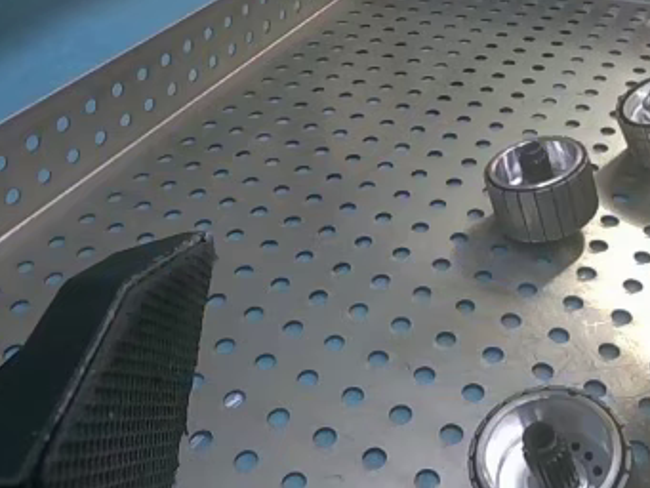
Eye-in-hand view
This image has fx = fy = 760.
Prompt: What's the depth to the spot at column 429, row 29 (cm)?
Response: Approx. 39.0 centimetres

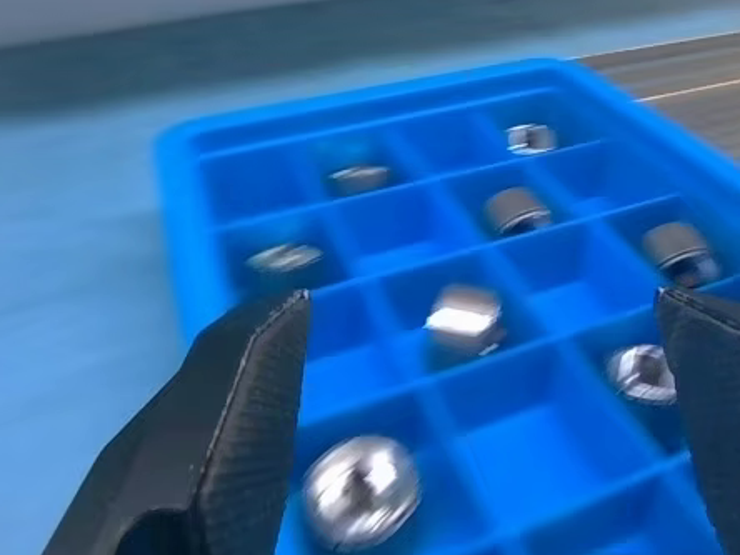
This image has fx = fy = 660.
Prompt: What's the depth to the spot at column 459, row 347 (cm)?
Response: Approx. 24.0 centimetres

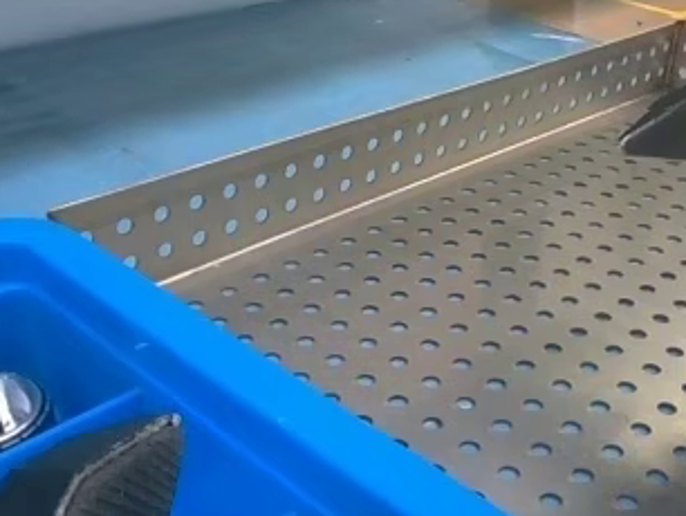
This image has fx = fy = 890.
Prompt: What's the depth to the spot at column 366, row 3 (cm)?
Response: Approx. 66.9 centimetres

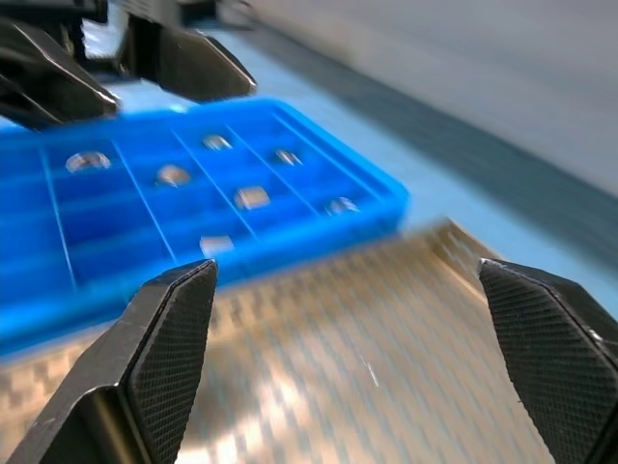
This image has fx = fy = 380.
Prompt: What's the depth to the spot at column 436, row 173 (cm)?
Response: Approx. 45.1 centimetres

